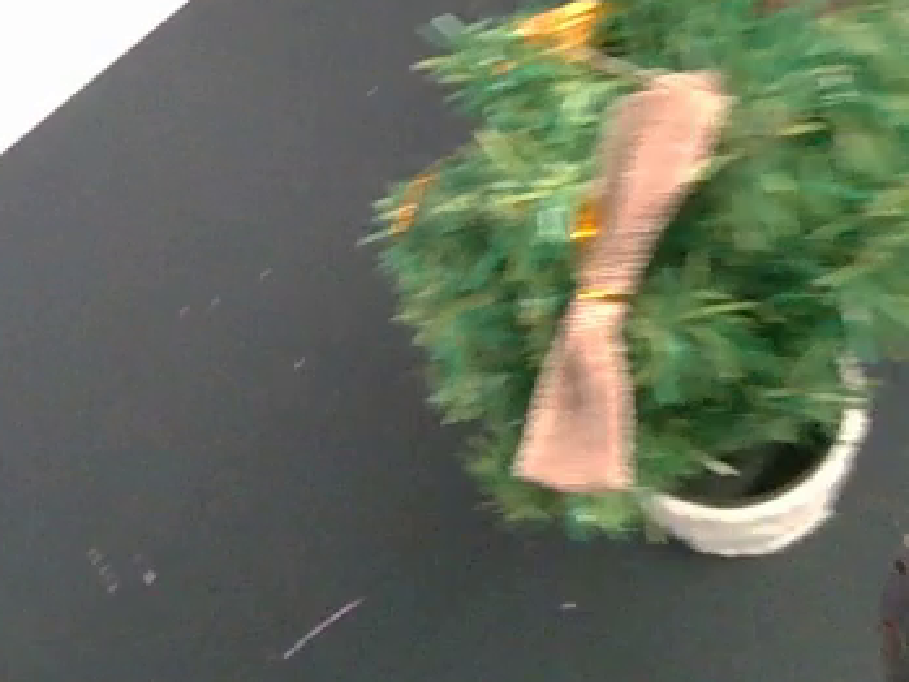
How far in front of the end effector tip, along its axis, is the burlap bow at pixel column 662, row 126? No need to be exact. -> around 6 in
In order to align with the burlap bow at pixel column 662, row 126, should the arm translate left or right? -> right
